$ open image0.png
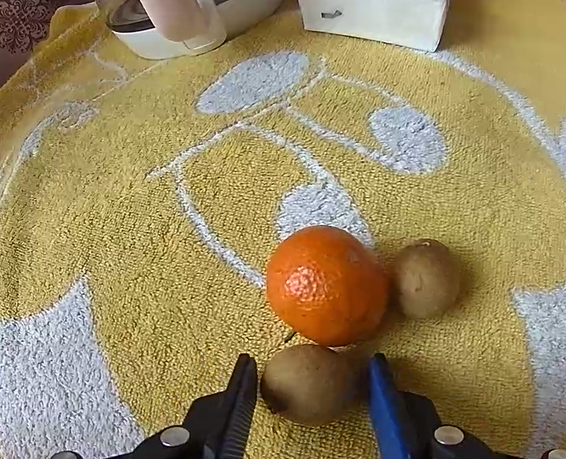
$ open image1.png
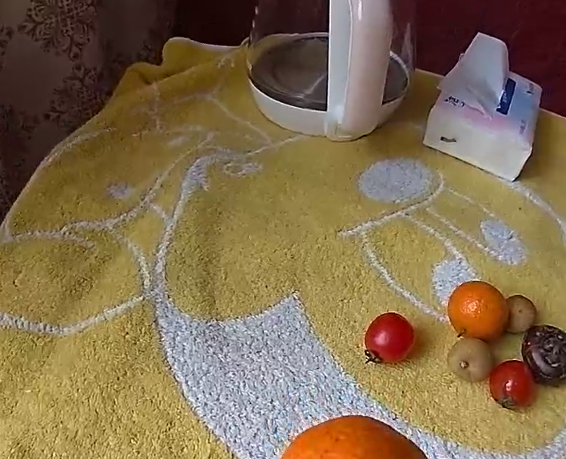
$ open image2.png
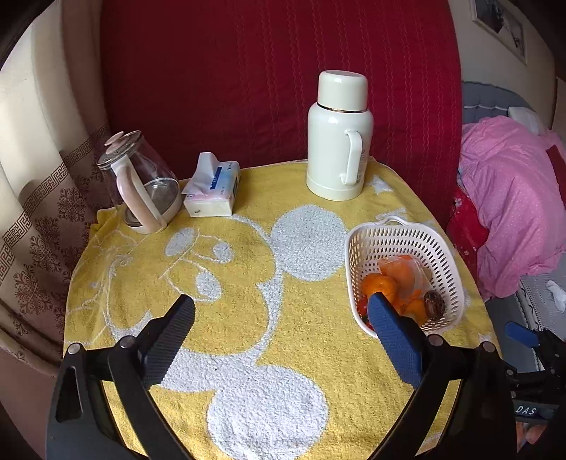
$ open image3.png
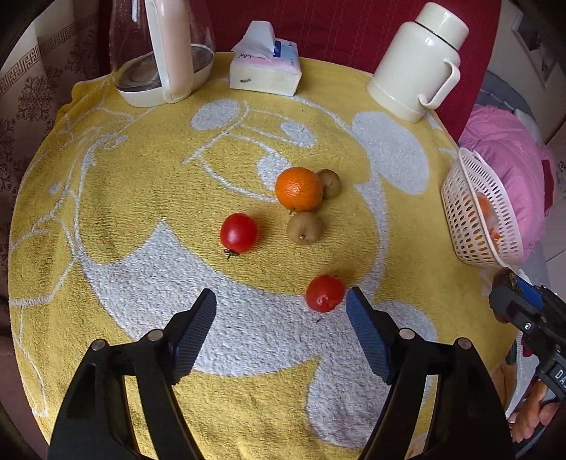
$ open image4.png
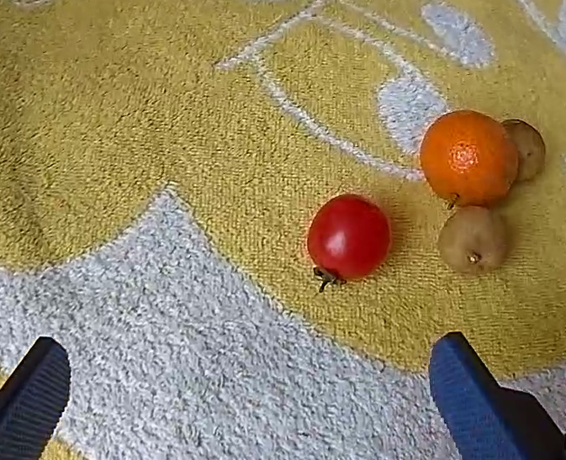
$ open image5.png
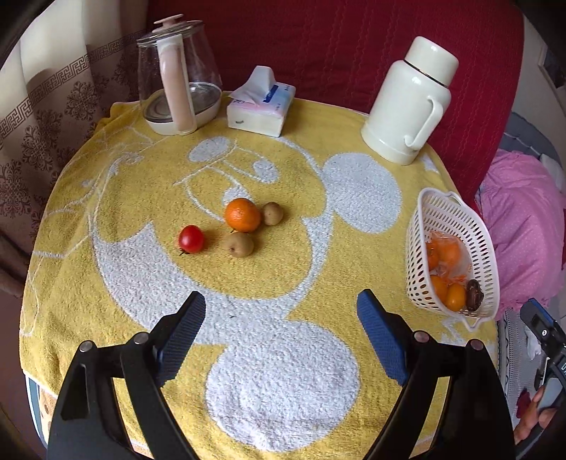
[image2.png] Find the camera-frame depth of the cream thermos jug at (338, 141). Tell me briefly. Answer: The cream thermos jug at (338, 141) sits about 330 mm away.
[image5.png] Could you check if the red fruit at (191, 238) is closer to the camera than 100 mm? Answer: no
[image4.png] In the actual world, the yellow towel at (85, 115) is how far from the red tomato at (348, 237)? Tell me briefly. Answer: Around 115 mm, point to point.
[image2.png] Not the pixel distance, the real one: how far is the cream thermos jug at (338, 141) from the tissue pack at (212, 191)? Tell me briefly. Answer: ~244 mm
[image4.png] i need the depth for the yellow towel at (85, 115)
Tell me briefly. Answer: The camera is 196 mm from the yellow towel at (85, 115).
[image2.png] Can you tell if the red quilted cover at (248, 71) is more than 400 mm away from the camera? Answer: yes
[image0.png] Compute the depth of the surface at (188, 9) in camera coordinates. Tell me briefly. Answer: Estimated at 179 mm.
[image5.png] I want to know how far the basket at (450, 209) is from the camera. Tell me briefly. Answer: Around 240 mm.
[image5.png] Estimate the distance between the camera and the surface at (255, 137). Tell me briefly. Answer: Estimated at 328 mm.
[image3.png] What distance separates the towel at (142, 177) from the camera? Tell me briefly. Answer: Somewhere near 171 mm.
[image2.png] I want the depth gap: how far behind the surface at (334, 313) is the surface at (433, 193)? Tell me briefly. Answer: Approximately 664 mm.
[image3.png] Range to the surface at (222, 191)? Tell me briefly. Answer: I'd estimate 184 mm.
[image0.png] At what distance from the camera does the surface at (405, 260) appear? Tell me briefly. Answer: 116 mm or so.
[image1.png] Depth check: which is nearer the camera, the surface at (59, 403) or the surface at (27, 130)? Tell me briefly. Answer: The surface at (59, 403), by the look of it.
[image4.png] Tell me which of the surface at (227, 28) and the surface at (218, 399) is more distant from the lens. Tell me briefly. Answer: The surface at (227, 28) is the more distant one.
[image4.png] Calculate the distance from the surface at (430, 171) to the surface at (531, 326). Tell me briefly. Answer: It comes to 77 mm.
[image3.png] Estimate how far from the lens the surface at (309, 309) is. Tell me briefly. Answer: The depth is 161 mm.
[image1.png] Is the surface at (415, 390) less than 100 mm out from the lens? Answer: no
